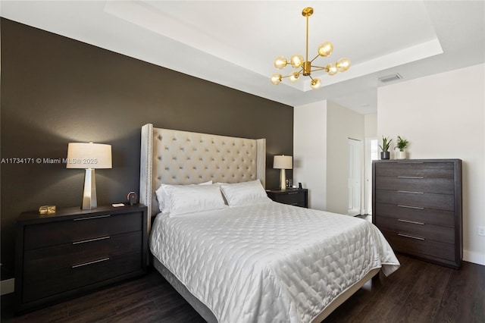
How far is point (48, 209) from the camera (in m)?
2.055
